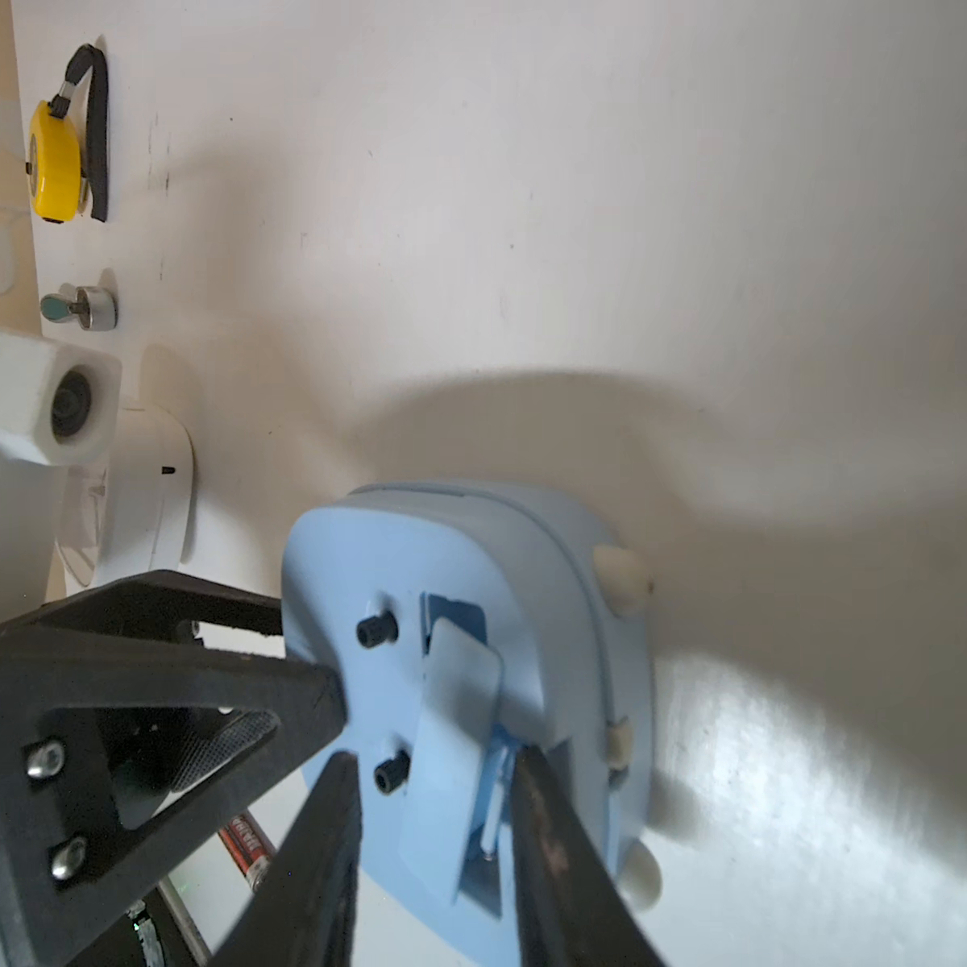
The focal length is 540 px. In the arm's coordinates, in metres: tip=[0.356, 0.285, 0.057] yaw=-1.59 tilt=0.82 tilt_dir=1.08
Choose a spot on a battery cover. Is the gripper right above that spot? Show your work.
Battery cover: at (456, 711)
Where the gripper would land: (460, 759)
Offset right in the picture ≈ -0.001 m
Offset up in the picture ≈ 0.009 m
Picture right, in the arm's axes = (cos(yaw), sin(yaw)) = (cos(-1.59), sin(-1.59)) = (-0.019, -1.000)
Picture up, in the arm's axes = (-sin(yaw), cos(yaw)) = (1.000, -0.019)
Move = offset right × picture right + offset up × picture up = -0.001 × (-0.019, -1.000) + 0.009 × (1.000, -0.019) = (0.009, 0.001) m
New position = tip + move = (0.356, 0.285) + (0.009, 0.001) = (0.365, 0.286) m
Distance to move = √(0.009² + 0.001²) = 0.009 m
Lined up (within 0.02 m)? 0.009 < 0.02, so yes
